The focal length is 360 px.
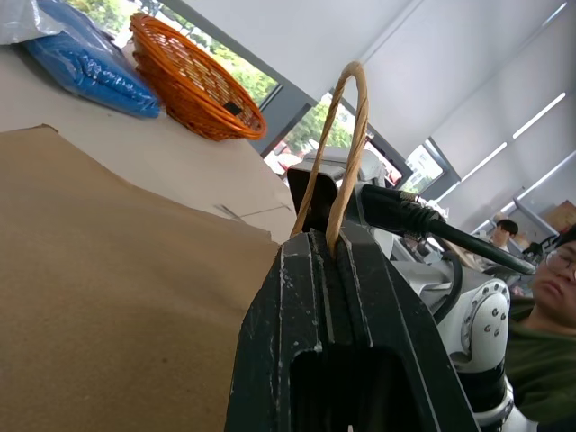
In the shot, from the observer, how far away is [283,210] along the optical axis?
62.1cm

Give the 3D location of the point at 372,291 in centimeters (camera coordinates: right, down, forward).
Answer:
(1.5, 1.3, 6.4)

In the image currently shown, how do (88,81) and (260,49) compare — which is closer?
(88,81)

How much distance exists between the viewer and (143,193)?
1.006ft

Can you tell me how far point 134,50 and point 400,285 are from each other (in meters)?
0.566

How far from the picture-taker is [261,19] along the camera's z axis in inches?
33.53

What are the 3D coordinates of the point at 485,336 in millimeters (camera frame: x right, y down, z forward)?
(132, 81, 236)

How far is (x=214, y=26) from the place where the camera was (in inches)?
29.35

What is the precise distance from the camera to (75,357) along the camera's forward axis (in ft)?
0.470

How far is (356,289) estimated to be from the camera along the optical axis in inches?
2.50

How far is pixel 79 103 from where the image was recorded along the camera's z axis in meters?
0.391

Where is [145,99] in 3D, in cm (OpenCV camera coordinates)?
(-17.4, -14.2, 42.7)

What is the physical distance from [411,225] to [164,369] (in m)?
0.141

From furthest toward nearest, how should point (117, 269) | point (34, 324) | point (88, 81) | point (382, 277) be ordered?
point (88, 81) → point (117, 269) → point (34, 324) → point (382, 277)

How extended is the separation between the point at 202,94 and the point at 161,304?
14.07 inches

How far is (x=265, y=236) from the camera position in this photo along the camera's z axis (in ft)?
1.310

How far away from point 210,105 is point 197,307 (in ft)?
1.121

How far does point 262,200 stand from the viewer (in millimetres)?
578

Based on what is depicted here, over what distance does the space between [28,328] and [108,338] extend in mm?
31

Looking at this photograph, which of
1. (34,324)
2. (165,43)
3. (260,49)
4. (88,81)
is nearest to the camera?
(34,324)

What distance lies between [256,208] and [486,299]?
1.191 feet

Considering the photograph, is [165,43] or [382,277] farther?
[165,43]

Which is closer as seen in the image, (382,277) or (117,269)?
(382,277)
